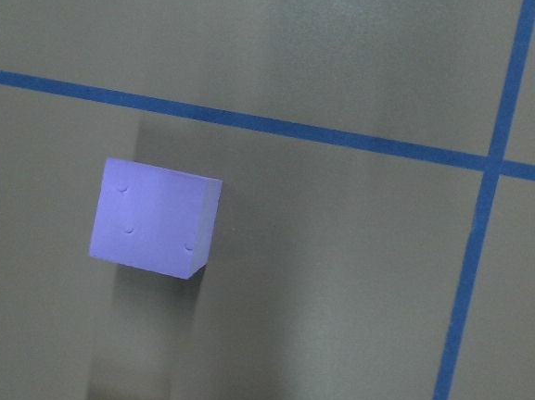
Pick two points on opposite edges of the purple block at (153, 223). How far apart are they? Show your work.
Real size ≈ 6.0 cm
Edge pixels: (144, 269), (165, 168)
Size in pixels = √((165 - 144)² + (269 - 168)²) = 103 px
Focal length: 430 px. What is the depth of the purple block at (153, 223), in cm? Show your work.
Distance from the camera = focal length × real size / size in pixels = 430 × 6.0 / 103 = 25.0 cm
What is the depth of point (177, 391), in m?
0.312
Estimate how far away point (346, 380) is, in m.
0.297
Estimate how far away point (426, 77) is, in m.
0.281
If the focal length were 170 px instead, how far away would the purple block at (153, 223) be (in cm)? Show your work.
Distance from the camera = focal length × real size / size in pixels = 170 × 6.0 / 103 = 9.9 cm
